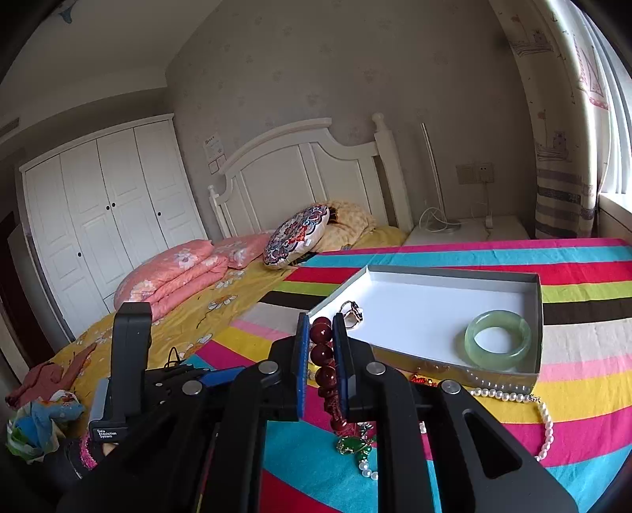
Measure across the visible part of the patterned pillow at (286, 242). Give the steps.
True span ≈ 36.6 cm
Edges: (263, 260), (329, 212)
Span in pixels = sqrt((329 - 263)^2 + (260 - 212)^2) = 82 px
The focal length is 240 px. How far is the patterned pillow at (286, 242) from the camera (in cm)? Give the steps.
Distance from the camera = focal length * true span / span in pixels = 240 * 36.6 / 82 = 107.1 cm
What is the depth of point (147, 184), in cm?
177.1
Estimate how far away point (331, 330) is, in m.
0.11
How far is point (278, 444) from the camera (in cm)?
18.3
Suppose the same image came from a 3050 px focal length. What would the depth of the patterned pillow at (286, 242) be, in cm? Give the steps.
Distance from the camera = focal length * true span / span in pixels = 3050 * 36.6 / 82 = 1361.3 cm
